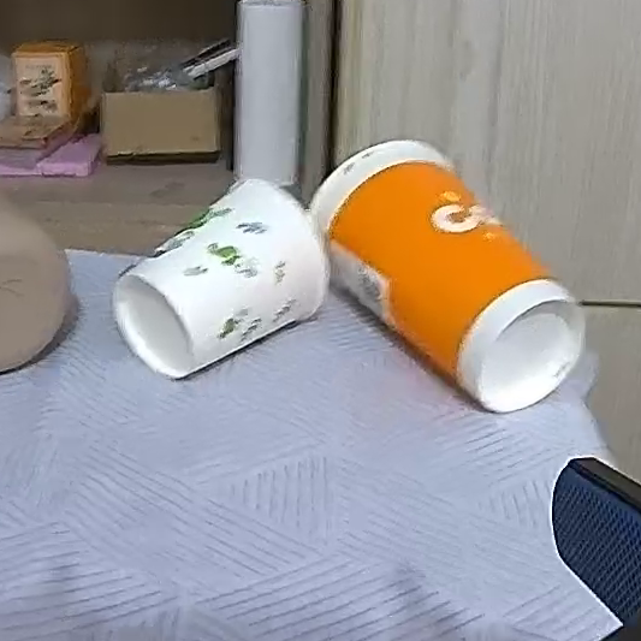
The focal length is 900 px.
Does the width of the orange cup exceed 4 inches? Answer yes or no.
no
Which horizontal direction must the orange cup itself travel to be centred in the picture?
left
